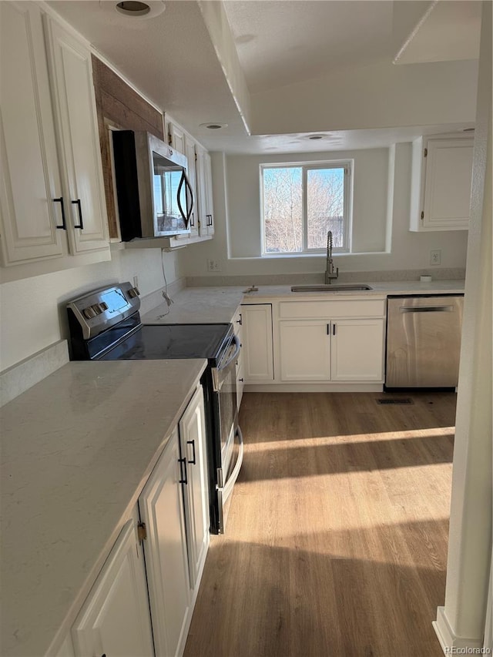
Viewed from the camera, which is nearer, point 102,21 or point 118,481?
point 118,481

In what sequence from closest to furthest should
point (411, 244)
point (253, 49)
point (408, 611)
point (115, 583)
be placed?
point (115, 583), point (408, 611), point (253, 49), point (411, 244)

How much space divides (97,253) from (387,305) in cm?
268

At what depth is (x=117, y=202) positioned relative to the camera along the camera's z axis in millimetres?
1937

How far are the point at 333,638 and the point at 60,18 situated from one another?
2304 mm

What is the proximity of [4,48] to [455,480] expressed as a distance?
74.1 inches

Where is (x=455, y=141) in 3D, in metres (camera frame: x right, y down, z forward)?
(1.70, -1.52, 3.68)

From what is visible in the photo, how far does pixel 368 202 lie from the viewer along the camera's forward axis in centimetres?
429

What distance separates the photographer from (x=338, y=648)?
63.2 inches

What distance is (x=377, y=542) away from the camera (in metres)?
2.12

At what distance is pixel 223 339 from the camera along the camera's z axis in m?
2.35

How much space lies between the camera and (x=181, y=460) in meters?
1.54

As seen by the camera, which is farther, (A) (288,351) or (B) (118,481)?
(A) (288,351)

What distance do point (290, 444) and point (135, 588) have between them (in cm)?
209

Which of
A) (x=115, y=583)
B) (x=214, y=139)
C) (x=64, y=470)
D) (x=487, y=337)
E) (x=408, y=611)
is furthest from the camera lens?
(x=214, y=139)

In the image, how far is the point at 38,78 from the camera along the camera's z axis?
4.20 feet

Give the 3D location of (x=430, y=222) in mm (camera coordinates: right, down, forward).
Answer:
(1566, -900, 3852)

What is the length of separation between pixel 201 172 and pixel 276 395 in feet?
6.44

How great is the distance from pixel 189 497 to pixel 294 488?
3.50ft

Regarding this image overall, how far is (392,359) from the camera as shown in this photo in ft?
12.5

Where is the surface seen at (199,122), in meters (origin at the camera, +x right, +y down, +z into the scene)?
(-0.30, -1.32, 2.88)

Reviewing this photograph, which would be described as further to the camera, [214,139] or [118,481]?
[214,139]

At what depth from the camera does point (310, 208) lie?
4402mm
